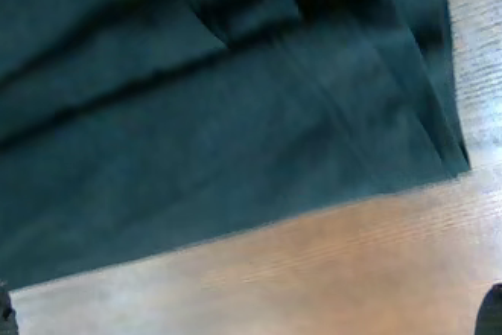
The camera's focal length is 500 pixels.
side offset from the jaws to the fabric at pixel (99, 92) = left by 6 cm
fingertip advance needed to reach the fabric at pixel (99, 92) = 10 cm
